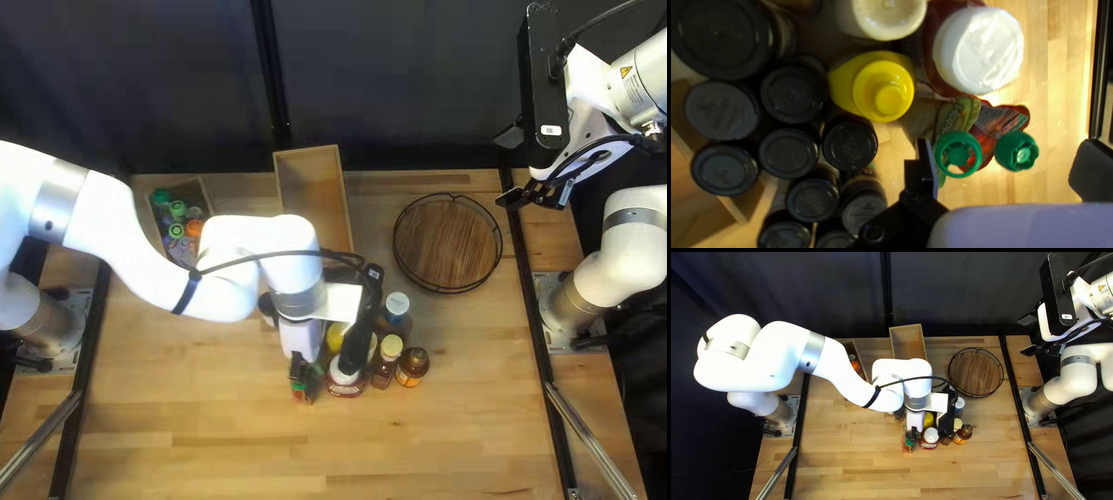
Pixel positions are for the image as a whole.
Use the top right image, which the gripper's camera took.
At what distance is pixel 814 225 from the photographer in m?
0.233

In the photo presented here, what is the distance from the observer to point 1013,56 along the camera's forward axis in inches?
6.40

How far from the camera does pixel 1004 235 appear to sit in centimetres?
7.1

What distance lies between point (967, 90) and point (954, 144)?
3.6 cm

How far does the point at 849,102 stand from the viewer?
0.186 meters

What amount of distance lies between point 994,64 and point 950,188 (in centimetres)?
25.0

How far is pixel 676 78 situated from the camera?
25.9 cm

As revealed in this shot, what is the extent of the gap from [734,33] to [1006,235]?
0.164 meters

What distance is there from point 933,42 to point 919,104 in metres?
0.094

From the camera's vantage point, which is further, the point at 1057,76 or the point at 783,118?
the point at 1057,76

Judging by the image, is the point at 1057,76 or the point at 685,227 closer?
the point at 685,227

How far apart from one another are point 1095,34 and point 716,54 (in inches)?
16.71

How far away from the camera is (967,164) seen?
0.579ft

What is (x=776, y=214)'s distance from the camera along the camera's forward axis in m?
0.223

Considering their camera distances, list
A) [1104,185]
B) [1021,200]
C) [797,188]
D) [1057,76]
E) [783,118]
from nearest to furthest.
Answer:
[1104,185]
[783,118]
[797,188]
[1057,76]
[1021,200]

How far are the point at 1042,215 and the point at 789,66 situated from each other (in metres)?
0.168

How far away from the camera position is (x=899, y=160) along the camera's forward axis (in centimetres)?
34.3

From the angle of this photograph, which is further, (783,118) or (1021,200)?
(1021,200)

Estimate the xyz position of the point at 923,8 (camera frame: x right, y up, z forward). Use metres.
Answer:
(0.019, 0.069, 0.157)

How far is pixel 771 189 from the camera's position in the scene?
317 millimetres

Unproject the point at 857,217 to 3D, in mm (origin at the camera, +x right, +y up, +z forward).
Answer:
(-29, -81, 222)

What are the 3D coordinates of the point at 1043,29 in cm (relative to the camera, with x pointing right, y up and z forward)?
(18.8, 11.8, 32.7)

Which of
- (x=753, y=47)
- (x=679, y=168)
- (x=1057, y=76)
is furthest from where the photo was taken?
(x=1057, y=76)
